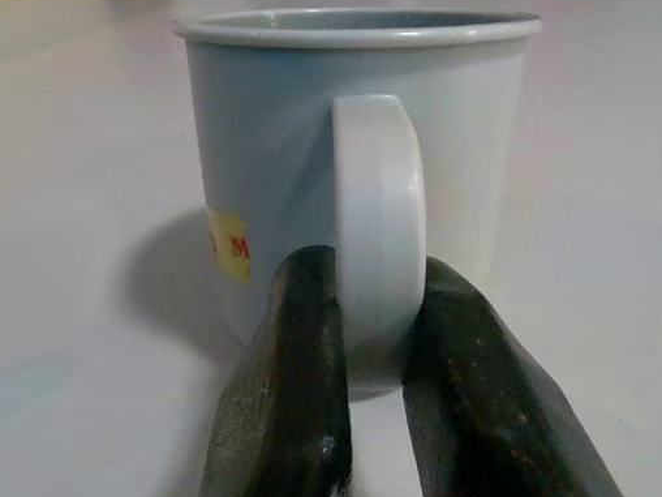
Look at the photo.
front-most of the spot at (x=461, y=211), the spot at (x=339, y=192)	spot at (x=339, y=192)
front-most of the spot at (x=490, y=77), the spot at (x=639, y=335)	spot at (x=490, y=77)
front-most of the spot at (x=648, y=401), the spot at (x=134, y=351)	spot at (x=648, y=401)
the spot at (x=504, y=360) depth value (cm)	6.5
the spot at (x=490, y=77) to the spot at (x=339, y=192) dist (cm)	5.6
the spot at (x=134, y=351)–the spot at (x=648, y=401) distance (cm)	13.3
